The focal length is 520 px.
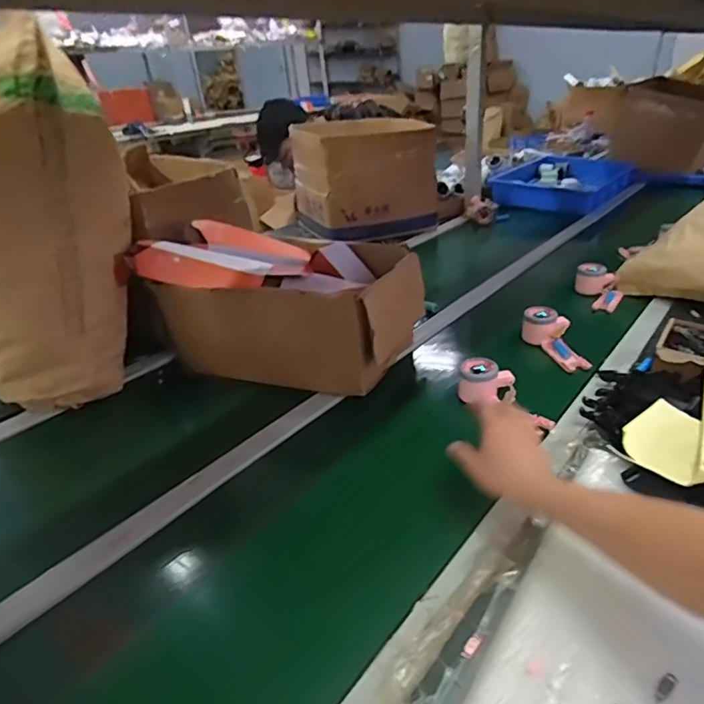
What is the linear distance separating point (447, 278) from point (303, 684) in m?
1.290

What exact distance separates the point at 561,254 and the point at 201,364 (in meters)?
0.767

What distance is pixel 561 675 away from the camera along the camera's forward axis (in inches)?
14.77

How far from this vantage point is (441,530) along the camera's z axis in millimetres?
735

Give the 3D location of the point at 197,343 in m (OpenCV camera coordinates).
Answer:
(-0.239, -0.007, 0.874)

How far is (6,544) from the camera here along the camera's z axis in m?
0.768

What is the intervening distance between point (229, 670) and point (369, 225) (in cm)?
115.1

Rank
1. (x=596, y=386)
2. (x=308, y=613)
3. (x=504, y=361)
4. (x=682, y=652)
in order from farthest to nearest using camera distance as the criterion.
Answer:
1. (x=504, y=361)
2. (x=596, y=386)
3. (x=308, y=613)
4. (x=682, y=652)

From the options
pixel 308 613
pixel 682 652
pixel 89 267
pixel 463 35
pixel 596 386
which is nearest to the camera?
pixel 682 652

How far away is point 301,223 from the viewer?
1.640 meters

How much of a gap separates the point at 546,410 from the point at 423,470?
239 mm

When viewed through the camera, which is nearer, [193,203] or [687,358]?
[687,358]

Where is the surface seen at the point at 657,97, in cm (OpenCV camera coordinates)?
(120.6, -98.8, 204.9)

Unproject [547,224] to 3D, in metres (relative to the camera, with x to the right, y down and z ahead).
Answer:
(0.640, -0.407, 1.689)

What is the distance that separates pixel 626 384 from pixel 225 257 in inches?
25.53

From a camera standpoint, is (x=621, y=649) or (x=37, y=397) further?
(x=37, y=397)

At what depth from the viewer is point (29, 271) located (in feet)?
2.547

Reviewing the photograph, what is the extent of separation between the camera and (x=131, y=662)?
54.4cm

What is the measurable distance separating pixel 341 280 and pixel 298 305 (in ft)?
0.442

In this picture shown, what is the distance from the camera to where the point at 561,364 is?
2.712 feet

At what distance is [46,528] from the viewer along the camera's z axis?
2.669 ft

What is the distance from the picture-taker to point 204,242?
3.042ft

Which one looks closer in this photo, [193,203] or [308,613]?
[308,613]
